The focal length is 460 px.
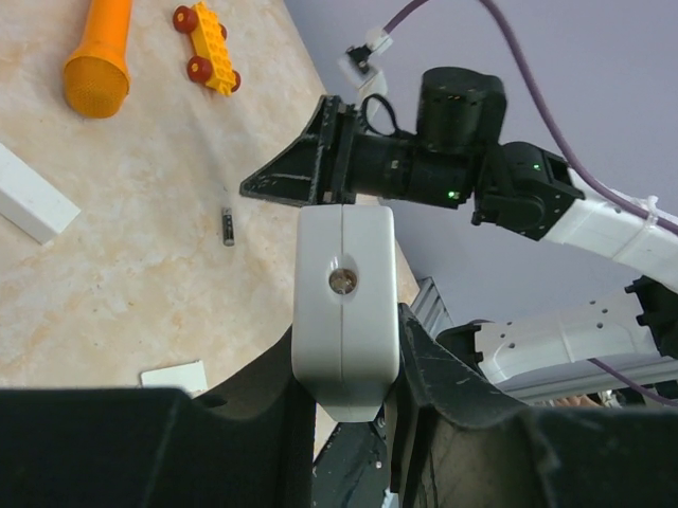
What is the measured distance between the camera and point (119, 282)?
1.237ft

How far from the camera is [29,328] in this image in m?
0.31

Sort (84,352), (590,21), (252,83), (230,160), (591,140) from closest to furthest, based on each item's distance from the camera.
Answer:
(84,352)
(230,160)
(252,83)
(590,21)
(591,140)

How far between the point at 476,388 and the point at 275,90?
0.66m

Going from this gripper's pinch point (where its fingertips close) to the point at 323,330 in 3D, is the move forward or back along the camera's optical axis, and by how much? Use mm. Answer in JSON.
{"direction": "back", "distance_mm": 63}

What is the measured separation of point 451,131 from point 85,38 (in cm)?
31.5

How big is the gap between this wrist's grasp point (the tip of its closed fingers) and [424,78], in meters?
0.27

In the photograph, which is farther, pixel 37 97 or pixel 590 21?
pixel 590 21

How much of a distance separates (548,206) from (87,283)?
1.253 feet

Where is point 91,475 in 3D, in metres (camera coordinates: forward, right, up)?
(0.030, -0.016, -0.014)

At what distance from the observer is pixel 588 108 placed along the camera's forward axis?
714 millimetres

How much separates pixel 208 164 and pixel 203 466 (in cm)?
50.2

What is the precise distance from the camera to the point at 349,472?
52.6cm

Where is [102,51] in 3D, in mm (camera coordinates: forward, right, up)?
(377, -192, 165)

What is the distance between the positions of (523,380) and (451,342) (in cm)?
41.5

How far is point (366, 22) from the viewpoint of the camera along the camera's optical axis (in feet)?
2.66

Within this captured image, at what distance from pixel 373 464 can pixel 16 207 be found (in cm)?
46.0

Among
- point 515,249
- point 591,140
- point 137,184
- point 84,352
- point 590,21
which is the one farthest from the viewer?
point 515,249

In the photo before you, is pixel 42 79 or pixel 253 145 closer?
pixel 42 79

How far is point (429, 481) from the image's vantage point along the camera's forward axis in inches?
2.96

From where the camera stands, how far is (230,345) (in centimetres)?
45.1

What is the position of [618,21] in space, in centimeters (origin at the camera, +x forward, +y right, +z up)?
(66.1, 41.9, 34.9)

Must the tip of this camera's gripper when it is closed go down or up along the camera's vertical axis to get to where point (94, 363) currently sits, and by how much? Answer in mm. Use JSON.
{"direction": "down", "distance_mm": 61}

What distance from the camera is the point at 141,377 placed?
0.36m

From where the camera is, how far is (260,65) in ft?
2.19

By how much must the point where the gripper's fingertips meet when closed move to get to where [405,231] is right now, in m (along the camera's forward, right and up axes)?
(0.766, 0.127, 0.065)

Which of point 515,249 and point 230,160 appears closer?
point 230,160
